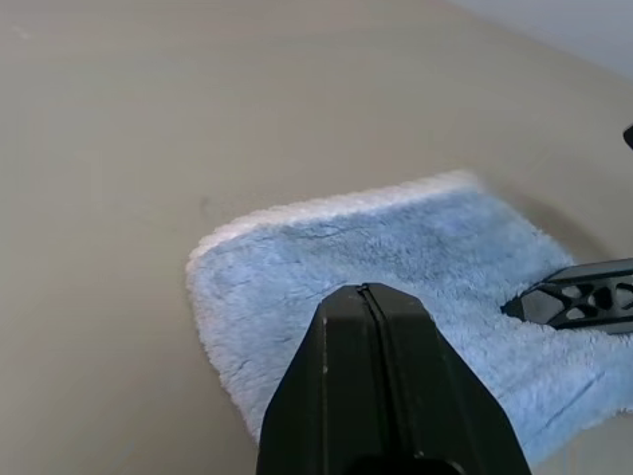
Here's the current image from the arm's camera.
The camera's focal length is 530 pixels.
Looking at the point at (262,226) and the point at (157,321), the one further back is the point at (262,226).
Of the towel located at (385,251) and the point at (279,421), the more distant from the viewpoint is the towel located at (385,251).
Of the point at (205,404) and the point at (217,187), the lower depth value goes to the point at (205,404).
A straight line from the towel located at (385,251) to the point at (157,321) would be 90 mm long.
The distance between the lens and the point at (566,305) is 205 mm.
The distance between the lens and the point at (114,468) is 141 mm.
